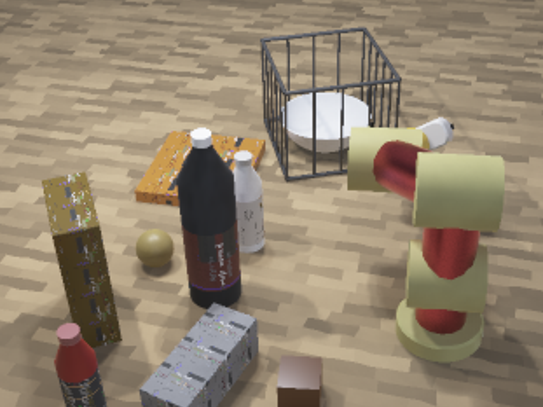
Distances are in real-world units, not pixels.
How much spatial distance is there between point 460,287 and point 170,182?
0.66 meters

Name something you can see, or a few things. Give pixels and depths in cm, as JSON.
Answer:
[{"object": "bottle", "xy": [208, 224], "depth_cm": 124.4}, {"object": "box", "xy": [199, 372], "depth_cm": 114.5}, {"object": "bowl", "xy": [323, 119], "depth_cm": 180.1}]

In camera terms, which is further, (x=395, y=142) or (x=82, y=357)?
(x=395, y=142)

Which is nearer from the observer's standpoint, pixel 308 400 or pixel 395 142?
pixel 308 400

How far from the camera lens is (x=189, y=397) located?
1.11 m

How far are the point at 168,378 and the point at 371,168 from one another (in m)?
0.44

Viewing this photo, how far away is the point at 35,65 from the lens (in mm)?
2091

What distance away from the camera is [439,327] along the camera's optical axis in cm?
123.4

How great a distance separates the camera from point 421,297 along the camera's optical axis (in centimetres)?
118.7

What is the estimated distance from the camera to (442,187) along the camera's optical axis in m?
1.07

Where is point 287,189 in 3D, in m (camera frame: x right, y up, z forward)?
(0.031, 0.028, 1.618)

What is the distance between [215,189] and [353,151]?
0.22 meters

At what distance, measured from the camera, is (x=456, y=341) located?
122.8 centimetres

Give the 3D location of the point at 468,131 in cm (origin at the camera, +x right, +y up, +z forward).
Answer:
(42.6, 15.5, 177.1)

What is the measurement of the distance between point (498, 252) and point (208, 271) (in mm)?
520

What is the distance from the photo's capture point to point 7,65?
2096 mm

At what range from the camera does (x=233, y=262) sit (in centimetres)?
131.2
